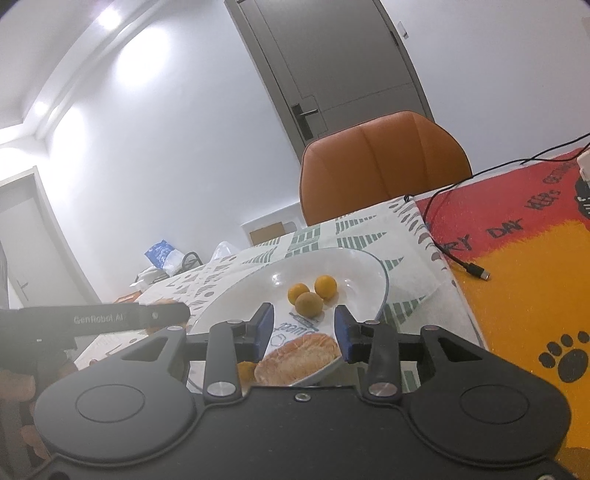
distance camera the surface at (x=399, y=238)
The estimated depth of the surface at (x=399, y=238) from the camera is 13.2 inches.
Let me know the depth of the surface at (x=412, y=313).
The distance from the camera to the surface at (x=412, y=313) comes out to 8.3 inches.
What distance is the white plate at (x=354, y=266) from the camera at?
The distance from the camera to the white plate at (x=354, y=266) is 10.8 inches.
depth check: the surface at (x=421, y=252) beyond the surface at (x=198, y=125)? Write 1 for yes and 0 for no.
0
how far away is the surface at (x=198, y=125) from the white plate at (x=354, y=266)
The surface at (x=198, y=125) lies at a distance from the white plate at (x=354, y=266) of about 70.1 inches.
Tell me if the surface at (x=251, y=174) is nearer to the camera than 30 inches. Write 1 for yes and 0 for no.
0
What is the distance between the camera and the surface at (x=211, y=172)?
The camera sees the surface at (x=211, y=172) at a depth of 70.0 inches.
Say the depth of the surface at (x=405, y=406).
The camera is separated from the surface at (x=405, y=406) by 2.0 inches.
